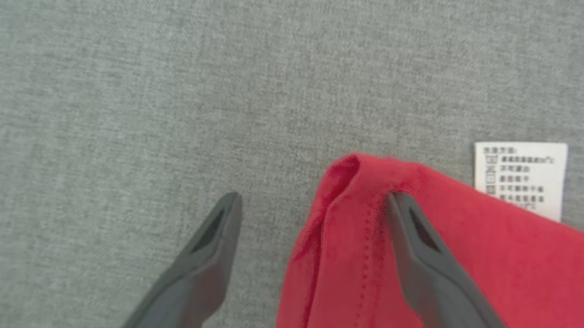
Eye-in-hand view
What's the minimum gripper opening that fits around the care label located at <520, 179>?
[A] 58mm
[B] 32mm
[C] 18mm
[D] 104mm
[C] 18mm
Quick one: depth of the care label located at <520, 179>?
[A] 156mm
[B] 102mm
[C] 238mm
[B] 102mm
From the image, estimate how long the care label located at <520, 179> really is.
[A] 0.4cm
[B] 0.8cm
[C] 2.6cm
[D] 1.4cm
[C] 2.6cm
